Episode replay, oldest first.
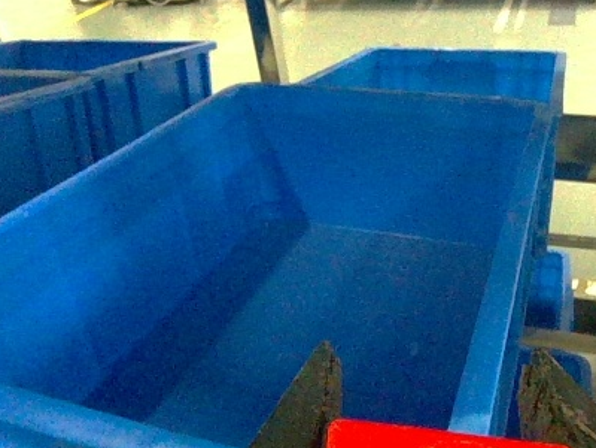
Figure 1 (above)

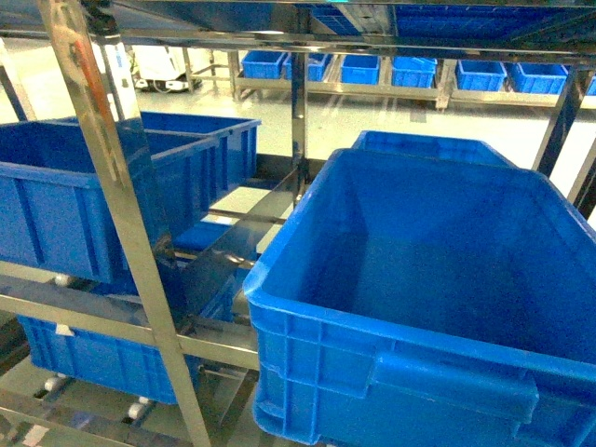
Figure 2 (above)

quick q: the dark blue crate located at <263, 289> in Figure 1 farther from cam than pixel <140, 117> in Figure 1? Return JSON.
{"answer": false}
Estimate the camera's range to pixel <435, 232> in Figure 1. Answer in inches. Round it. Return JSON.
{"answer_in": 25}
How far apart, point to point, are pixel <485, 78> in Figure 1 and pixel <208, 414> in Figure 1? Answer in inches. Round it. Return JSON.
{"answer_in": 29}
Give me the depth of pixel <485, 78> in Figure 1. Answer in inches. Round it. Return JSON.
{"answer_in": 38}
